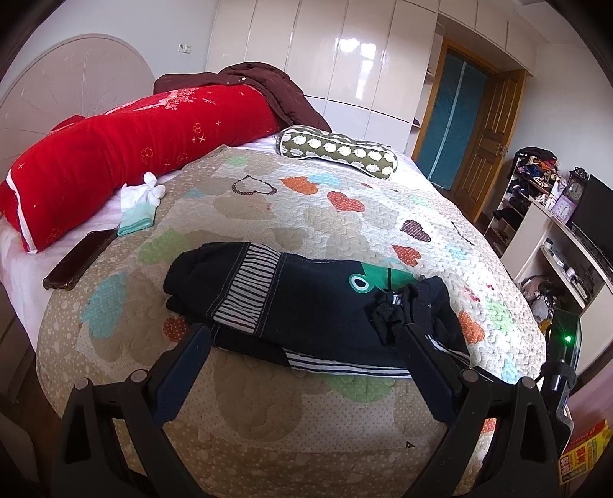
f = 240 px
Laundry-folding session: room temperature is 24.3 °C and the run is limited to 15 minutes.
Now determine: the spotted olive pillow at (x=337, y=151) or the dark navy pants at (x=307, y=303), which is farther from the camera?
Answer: Farther: the spotted olive pillow
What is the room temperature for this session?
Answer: The room temperature is 24.3 °C.
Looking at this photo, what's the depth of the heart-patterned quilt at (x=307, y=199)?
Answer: 48.5 cm.
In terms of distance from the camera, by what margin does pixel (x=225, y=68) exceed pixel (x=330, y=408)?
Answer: Pixel (x=225, y=68) is farther by 63.8 cm.
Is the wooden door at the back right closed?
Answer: No, it's open.
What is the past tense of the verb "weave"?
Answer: Wove
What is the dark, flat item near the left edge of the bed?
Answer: A dark phone
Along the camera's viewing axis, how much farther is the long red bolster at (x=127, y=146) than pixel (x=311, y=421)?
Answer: Depth difference is 16.1 cm.
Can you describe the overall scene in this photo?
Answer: This is a bedroom seen from above the bed, with dark gripper fingers reaching in from the bottom edge. Some dark clothing lies on a patterned cover, with cushions and bedding toward the back. Glossy pale cabinets line the far wall, and a wooden door stands open on the right.
